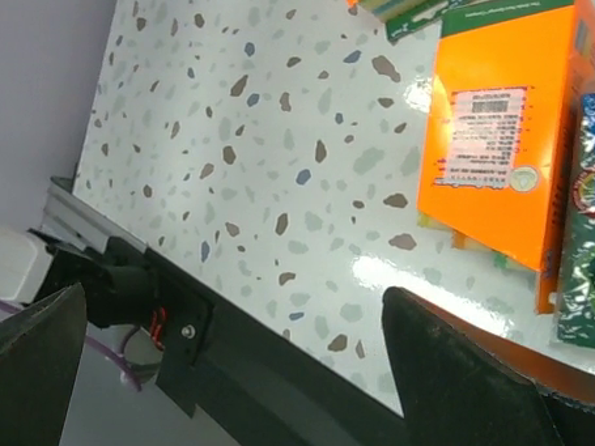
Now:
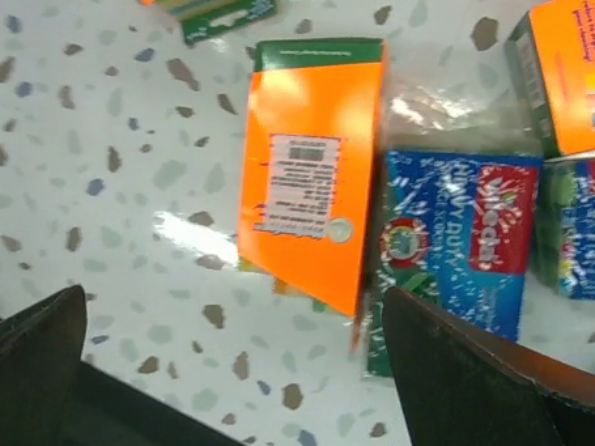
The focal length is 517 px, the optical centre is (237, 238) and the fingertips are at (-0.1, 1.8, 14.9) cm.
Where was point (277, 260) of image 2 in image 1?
[457, 214]
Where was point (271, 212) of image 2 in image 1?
[451, 166]
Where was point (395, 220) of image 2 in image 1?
[592, 167]
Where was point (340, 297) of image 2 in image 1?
[524, 249]
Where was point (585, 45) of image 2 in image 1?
out of view
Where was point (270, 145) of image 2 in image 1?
[452, 103]
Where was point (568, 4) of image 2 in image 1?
out of view
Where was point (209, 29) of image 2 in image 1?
[411, 24]
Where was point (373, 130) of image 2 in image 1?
[565, 75]
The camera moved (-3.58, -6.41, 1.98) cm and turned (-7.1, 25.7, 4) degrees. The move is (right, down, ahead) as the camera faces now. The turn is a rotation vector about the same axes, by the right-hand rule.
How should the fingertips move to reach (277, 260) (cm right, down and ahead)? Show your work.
Same point in image 1: (457, 214)
Lens distortion: small
Corrected for the turn = (457, 214) rotated by (7.1, -25.7, -4) degrees = (210, 146)
Disparity in y = 146 - 260 = -114 px
Pixels from centre = 146 - 238 = -92 px
Depth = (focal length * move down - pixels from centre * move ahead) / disparity = (517 * (-6.41) - (-92) * 1.98) / (-114) = (-3313.97 - (-182.16)) / (-114) = -3131.81 / (-114) = 27.5 cm
Right of the camera = (x - centre x) * depth / focal length = (277 - 237) * 27.5 / 517 = 2.1 cm
Down from the camera = (y - centre y) * depth / focal length = (260 - 238) * 27.5 / 517 = 1.2 cm
Offset = (right, down, depth) - fingertips = (2.1, 1.2, 27.5) - (-0.1, 1.8, 14.9) = (2.2, -0.6, 12.6) cm
Would the fingertips close on that exact spot? no
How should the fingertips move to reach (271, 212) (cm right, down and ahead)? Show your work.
Same point in image 1: (451, 166)
Lens distortion: small
Corrected for the turn = (451, 166) rotated by (7.1, -25.7, -4) degrees = (203, 100)
Disparity in y = 100 - 212 = -112 px
Pixels from centre = 100 - 238 = -138 px
Depth = (focal length * move down - pixels from centre * move ahead) / disparity = (517 * (-6.41) - (-138) * 1.98) / (-112) = (-3313.97 - (-273.24)) / (-112) = -3040.73 / (-112) = 27.1 cm
Right of the camera = (x - centre x) * depth / focal length = (271 - 237) * 27.1 / 517 = 1.8 cm
Down from the camera = (y - centre y) * depth / focal length = (212 - 238) * 27.1 / 517 = -1.4 cm
Offset = (right, down, depth) - fingertips = (1.8, -1.4, 27.1) - (-0.1, 1.8, 14.9) = (1.9, -3.2, 12.2) cm
Would the fingertips close on that exact spot? no
